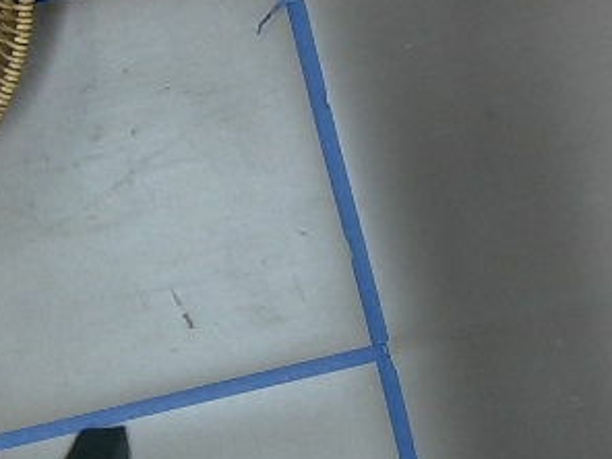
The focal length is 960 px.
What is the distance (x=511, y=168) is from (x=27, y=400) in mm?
297

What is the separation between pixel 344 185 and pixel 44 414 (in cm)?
21.4

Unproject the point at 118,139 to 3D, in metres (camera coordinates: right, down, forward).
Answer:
(-0.099, -0.048, 0.505)

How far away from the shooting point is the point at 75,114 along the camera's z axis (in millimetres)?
502

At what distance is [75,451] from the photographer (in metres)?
0.143

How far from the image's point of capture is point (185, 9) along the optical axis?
1.590 ft

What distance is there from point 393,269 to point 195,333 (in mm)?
115

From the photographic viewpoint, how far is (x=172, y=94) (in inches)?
19.59

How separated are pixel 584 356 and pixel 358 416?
130 millimetres

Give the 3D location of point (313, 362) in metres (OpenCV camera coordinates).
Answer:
(0.004, 0.073, 0.541)

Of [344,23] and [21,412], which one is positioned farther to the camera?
[21,412]

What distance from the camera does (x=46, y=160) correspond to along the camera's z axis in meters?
0.509

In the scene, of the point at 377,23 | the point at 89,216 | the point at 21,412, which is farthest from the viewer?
the point at 21,412

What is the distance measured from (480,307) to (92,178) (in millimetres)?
222

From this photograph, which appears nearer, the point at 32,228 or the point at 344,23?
the point at 344,23

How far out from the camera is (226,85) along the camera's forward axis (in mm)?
496

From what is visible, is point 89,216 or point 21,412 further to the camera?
point 21,412

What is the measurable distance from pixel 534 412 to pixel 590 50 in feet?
0.673

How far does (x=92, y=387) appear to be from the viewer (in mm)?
547

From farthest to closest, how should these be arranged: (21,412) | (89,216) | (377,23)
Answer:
(21,412), (89,216), (377,23)

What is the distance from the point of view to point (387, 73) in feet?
1.616

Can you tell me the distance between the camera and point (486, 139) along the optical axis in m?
0.502

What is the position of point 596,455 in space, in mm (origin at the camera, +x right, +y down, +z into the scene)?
(165, 128, 555)
